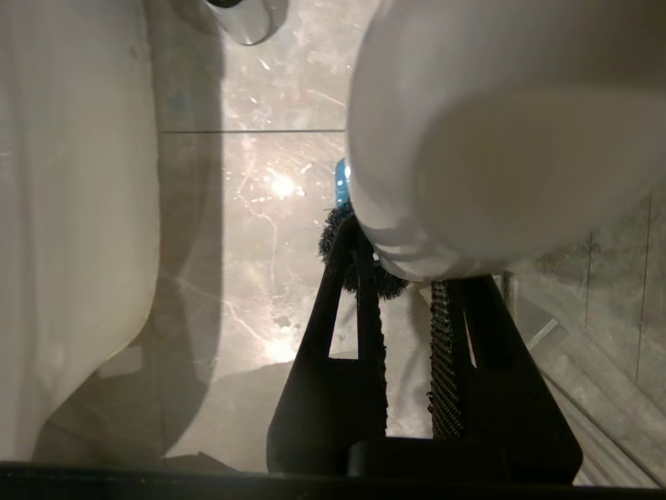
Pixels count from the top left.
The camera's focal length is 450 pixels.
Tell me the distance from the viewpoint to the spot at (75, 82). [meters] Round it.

0.44

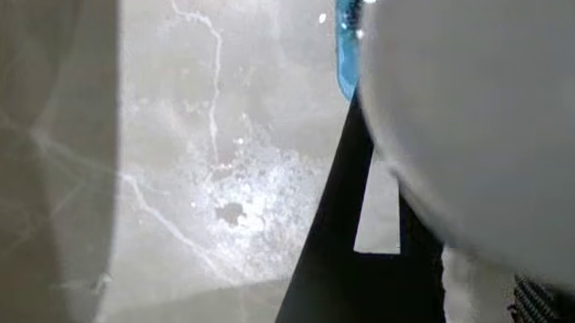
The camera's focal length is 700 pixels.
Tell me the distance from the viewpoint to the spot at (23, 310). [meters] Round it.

0.60

